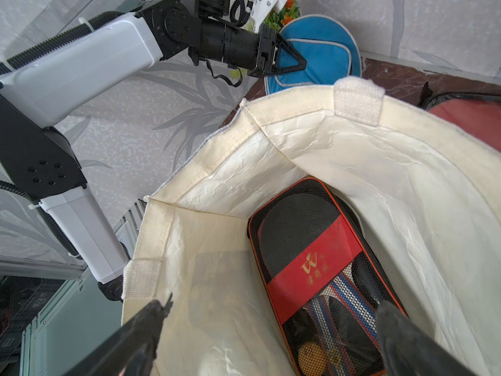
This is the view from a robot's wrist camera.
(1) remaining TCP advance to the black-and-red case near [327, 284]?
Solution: approx. 160 millimeters
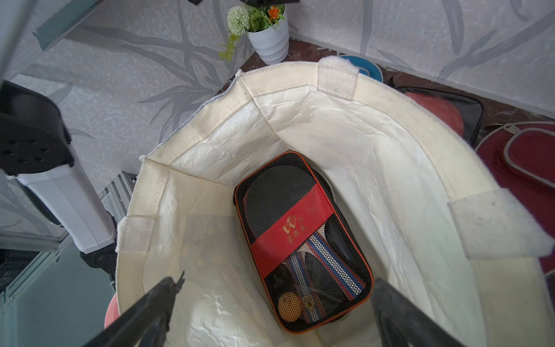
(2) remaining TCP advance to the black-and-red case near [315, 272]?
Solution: approx. 155 millimeters
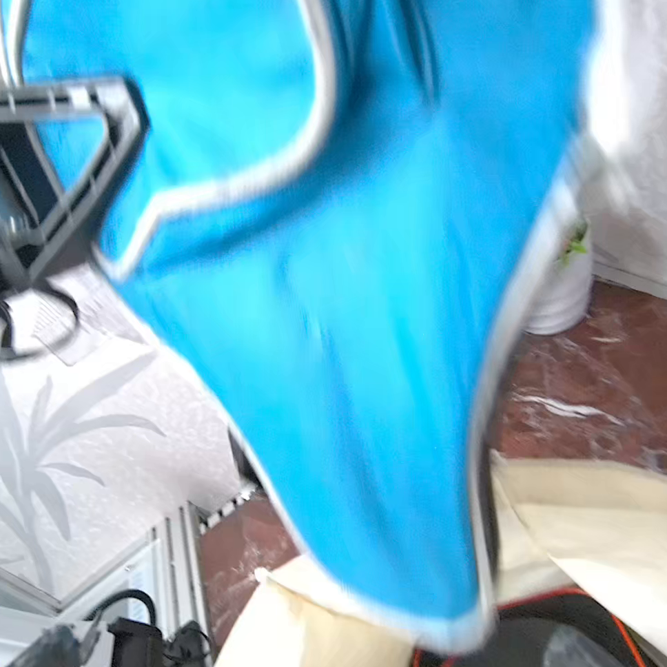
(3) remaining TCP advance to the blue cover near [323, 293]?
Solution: approx. 70 millimeters
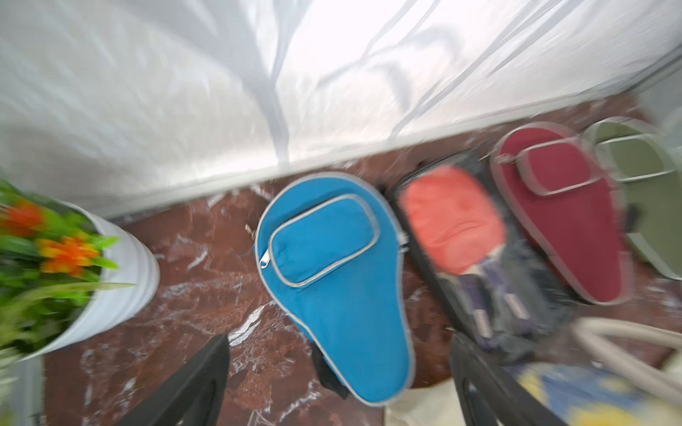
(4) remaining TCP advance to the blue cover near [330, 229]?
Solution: approx. 224 millimeters
